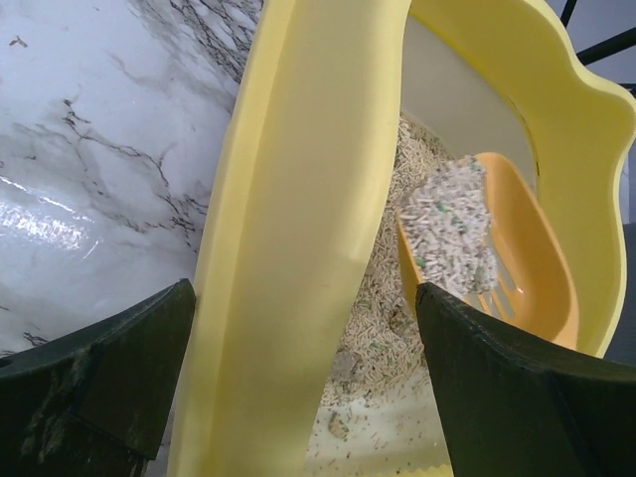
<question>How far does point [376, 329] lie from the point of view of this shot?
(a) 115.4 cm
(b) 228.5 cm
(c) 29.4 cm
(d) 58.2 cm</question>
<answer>(c) 29.4 cm</answer>
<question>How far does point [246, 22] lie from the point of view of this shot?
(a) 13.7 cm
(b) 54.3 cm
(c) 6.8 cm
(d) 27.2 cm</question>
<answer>(d) 27.2 cm</answer>
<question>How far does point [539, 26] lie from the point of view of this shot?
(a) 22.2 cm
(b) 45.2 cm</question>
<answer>(a) 22.2 cm</answer>
